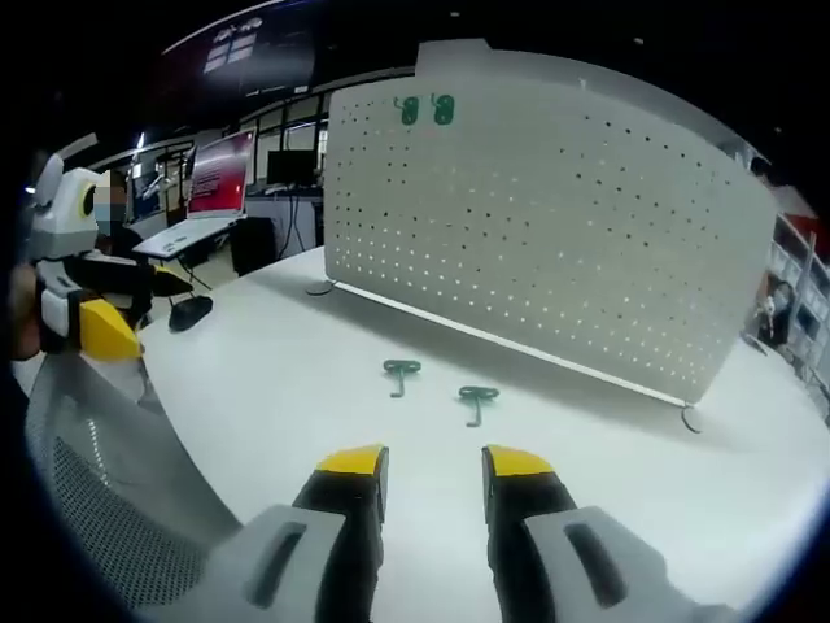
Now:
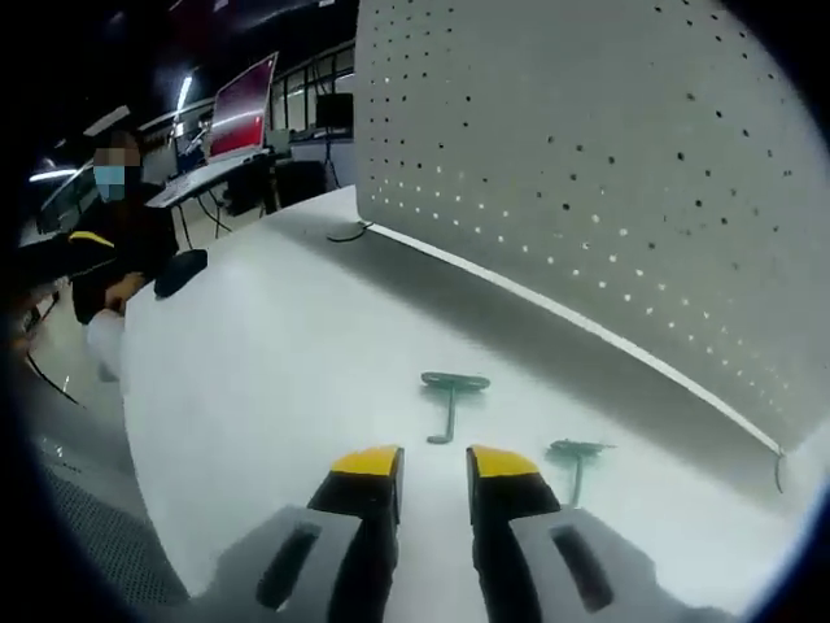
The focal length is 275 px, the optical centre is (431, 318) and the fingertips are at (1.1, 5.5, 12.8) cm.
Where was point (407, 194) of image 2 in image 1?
[364, 261]
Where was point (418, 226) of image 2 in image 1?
[374, 284]
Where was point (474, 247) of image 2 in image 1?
[421, 299]
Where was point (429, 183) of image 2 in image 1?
[382, 256]
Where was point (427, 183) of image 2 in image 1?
[380, 256]
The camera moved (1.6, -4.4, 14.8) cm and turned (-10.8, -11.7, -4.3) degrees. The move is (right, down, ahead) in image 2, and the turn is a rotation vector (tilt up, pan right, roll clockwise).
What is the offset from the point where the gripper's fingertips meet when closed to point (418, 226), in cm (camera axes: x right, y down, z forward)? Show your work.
In image 1: (374, 284)
Lens distortion: too large to triangulate
Estimated depth ~ 30.5 cm
Right of the camera ~ -1.5 cm
Down from the camera ~ -10.7 cm
Offset = (right, down, depth) - fingertips = (-1.5, -10.7, 30.5) - (1.1, 5.5, 12.8) = (-2.6, -16.2, 17.7) cm
Between the fingers? no
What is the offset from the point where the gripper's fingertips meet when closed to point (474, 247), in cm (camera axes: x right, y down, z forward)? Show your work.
In image 1: (421, 299)
Lens distortion: small
Without the rotation = (421, 299) rotated by (10.8, 11.7, 4.3) degrees = (482, 246)
Disparity in x = 482 - 474 = 8 px, too small to triangulate
Estimated depth ~ 27.3 cm
Right of the camera ~ 4.4 cm
Down from the camera ~ -7.3 cm
Offset = (right, down, depth) - fingertips = (4.4, -7.3, 27.3) - (1.1, 5.5, 12.8) = (3.3, -12.8, 14.5) cm
Between the fingers? no
